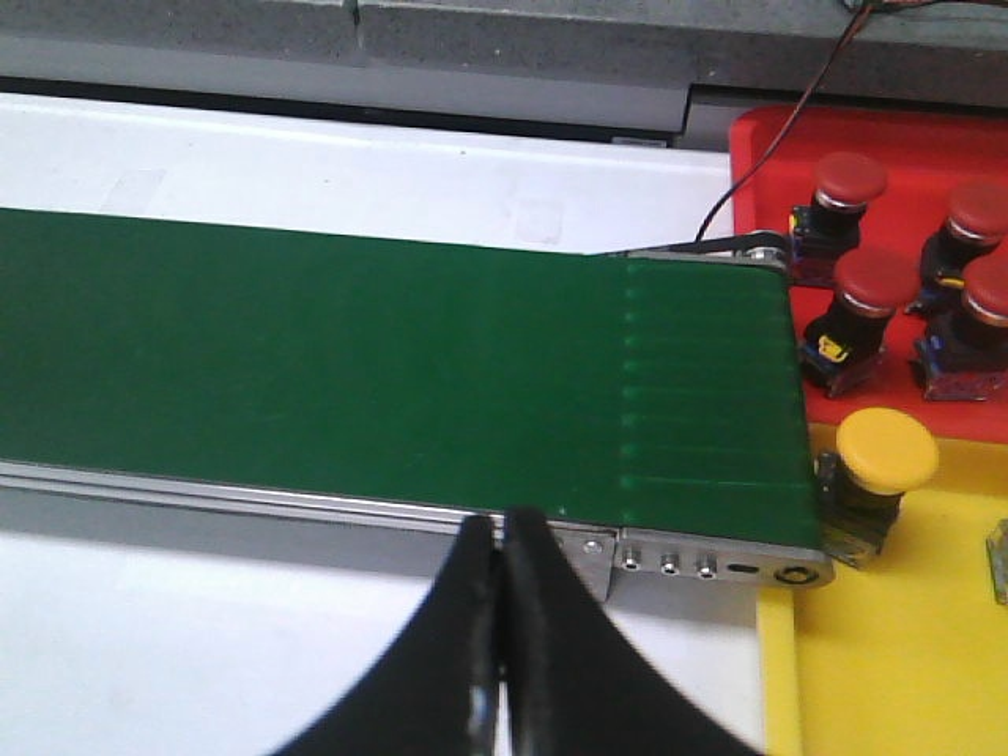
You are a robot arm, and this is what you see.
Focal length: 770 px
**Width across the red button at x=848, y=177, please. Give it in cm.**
Roughly 3.5cm.

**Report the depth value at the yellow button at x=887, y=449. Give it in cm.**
Roughly 30.7cm.

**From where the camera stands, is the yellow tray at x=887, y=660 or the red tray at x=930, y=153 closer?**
The yellow tray.

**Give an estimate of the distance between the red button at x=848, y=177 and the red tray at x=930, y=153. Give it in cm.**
Roughly 15.3cm.

